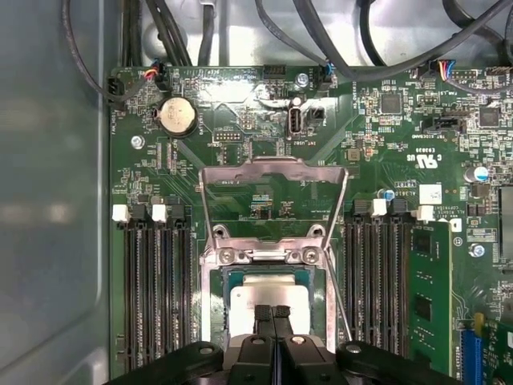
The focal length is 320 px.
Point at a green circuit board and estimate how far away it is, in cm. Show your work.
Location: (406, 134)
Edges: (141, 220), (500, 223)
Span in the image = √((500 − 141)² + (223 − 220)²) = 359 px
Actual span ≈ 20.3 cm
Depth = focal length × actual span ÷ span in the image = 320 × 20.3 ÷ 359 = 18.1 cm
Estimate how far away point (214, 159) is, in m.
0.181
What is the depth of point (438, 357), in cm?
15.3
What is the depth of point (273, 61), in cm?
19.6
